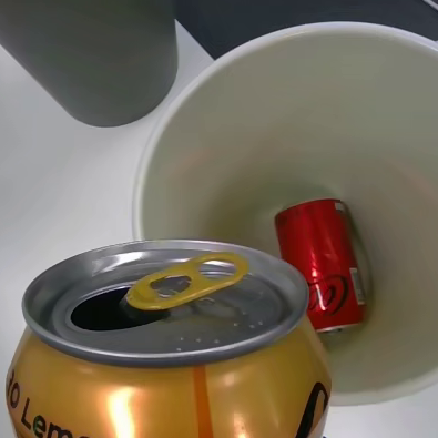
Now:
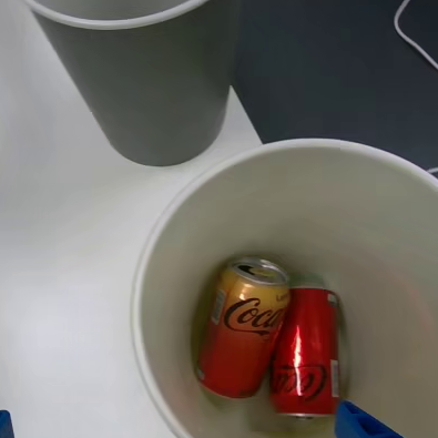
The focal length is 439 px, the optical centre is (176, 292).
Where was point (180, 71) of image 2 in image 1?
[116, 9]
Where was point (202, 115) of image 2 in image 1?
[153, 56]
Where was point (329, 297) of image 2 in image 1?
[337, 206]
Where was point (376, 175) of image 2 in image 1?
[354, 50]
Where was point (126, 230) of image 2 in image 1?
[111, 198]
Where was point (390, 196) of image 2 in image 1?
[375, 70]
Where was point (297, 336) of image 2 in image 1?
[310, 252]
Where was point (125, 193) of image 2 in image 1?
[99, 162]
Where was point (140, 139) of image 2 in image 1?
[97, 100]
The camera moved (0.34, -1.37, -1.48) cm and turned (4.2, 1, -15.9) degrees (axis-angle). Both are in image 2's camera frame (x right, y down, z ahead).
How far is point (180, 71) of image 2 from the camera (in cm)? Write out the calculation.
Same point in image 1: (116, 9)
Lens distortion: too large to triangulate
Estimated depth ≈ 36.2 cm
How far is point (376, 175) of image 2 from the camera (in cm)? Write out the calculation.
Same point in image 1: (354, 50)
Lens distortion: too large to triangulate
Estimated depth ≈ 26.4 cm
